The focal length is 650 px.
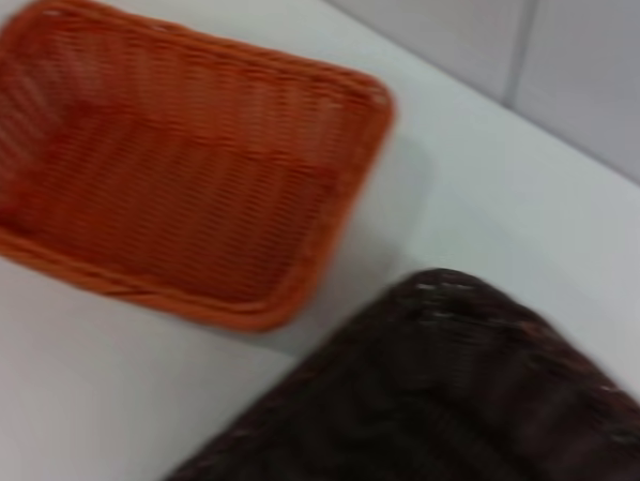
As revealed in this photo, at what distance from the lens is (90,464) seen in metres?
0.403

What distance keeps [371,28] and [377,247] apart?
0.810ft

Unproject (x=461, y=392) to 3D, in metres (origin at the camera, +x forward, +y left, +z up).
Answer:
(0.421, -0.092, -0.098)

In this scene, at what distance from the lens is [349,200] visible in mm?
439

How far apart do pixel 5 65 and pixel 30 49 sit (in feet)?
0.087

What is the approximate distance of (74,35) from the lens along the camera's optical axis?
520mm

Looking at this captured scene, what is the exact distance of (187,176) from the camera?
526 mm

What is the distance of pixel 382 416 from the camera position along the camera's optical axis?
420 millimetres

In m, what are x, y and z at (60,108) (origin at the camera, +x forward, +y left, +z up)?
(0.556, 0.220, 0.112)

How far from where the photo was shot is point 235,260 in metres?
0.480

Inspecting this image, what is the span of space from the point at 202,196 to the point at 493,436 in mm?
277

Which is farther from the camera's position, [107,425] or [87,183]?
[87,183]

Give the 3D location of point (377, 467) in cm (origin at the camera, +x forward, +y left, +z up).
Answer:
(40.5, -3.6, -14.1)

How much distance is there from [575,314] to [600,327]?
18 mm

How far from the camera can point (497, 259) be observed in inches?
18.34

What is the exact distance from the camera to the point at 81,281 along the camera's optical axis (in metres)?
0.408

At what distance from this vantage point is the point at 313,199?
1.635 ft

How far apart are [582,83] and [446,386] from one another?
25.2 centimetres

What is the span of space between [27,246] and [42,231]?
8.3cm

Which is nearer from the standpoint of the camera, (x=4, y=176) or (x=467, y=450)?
(x=467, y=450)
